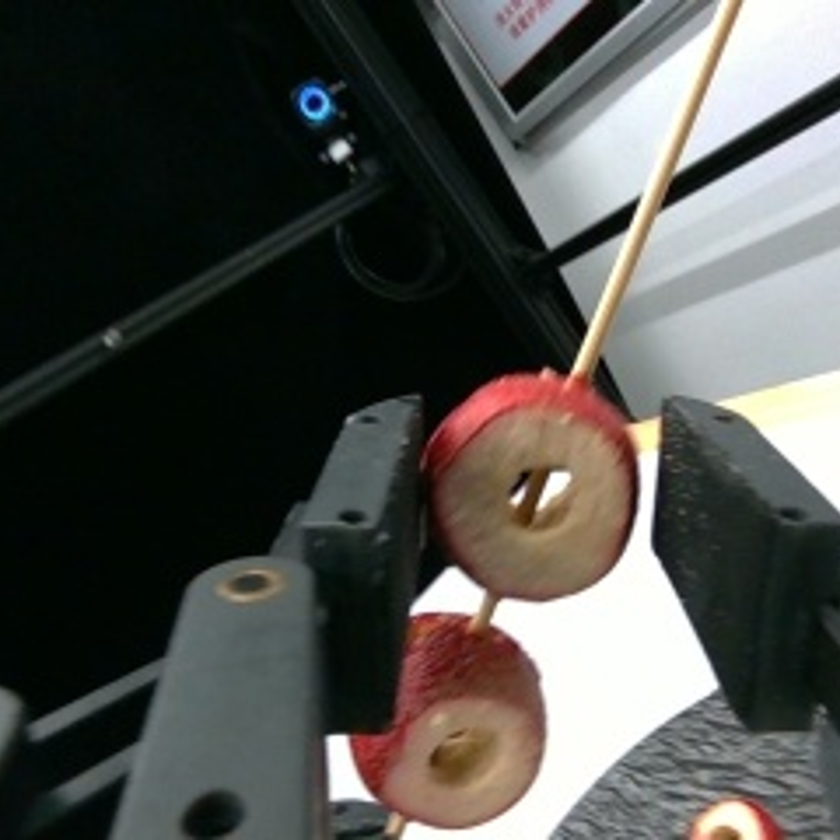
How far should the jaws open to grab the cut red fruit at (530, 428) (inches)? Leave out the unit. 1.0
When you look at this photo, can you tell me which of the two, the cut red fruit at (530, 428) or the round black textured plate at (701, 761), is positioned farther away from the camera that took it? round black textured plate
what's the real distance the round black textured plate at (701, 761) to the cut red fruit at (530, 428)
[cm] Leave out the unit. 19.5
